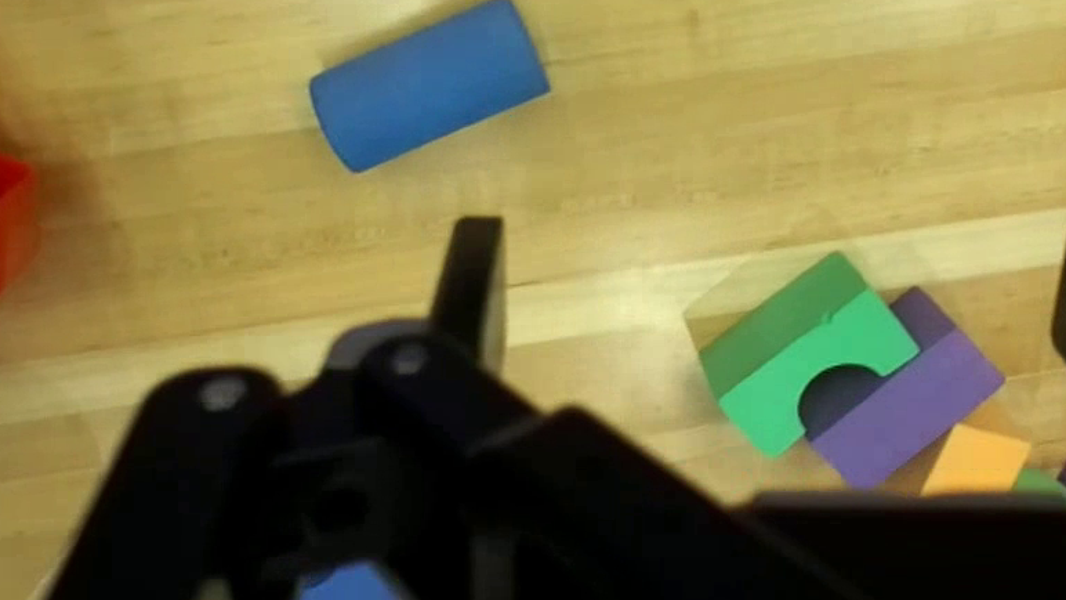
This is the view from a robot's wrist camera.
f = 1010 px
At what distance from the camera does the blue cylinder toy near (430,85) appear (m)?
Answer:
Looks like 0.339 metres.
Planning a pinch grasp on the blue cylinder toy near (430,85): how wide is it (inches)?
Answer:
1.5 inches or so.
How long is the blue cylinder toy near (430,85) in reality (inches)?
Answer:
Best guess, 3.1 inches.
